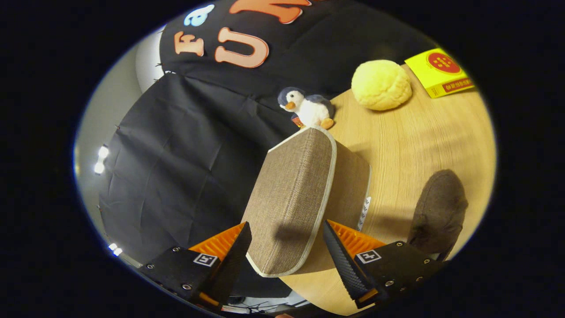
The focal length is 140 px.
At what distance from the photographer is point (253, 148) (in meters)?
0.942

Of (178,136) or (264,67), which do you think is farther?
(178,136)

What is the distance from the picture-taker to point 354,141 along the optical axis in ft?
1.220

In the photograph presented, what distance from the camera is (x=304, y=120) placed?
1.704ft

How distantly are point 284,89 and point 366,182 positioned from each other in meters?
0.433

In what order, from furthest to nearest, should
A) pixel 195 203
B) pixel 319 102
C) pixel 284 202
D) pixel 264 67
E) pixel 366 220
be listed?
pixel 195 203, pixel 264 67, pixel 319 102, pixel 366 220, pixel 284 202

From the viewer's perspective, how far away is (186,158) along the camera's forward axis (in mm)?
786

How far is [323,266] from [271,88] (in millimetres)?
986

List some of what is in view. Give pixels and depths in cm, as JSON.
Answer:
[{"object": "plush penguin", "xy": [306, 108], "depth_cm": 47.3}]

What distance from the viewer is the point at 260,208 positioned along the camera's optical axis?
0.258 metres

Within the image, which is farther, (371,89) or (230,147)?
(230,147)

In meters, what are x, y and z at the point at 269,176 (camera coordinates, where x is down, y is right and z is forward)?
(0.027, -0.036, 0.290)

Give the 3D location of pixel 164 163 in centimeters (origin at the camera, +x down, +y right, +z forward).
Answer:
(-1.2, -82.4, 72.4)

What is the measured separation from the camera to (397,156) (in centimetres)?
23.4

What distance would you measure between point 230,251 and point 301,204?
113 mm

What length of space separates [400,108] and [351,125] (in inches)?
7.00

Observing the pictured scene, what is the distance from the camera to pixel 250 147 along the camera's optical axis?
0.935 metres

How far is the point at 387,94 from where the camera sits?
0.738ft
